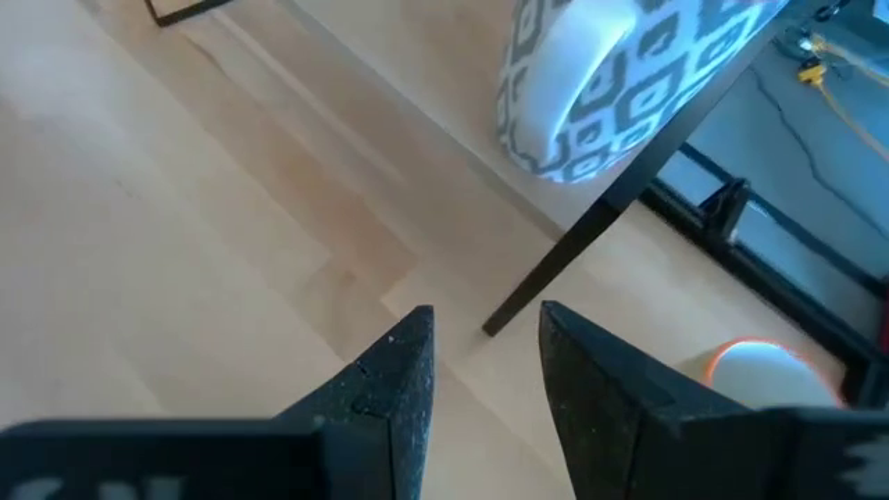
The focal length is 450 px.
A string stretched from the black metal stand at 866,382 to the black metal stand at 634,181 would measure three hundred thirty-two millimetres.
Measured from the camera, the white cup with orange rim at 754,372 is two hundred fifty-eight millimetres away.
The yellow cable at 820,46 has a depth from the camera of two thousand one hundred thirteen millimetres.
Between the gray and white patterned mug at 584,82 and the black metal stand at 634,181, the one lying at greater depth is the black metal stand.
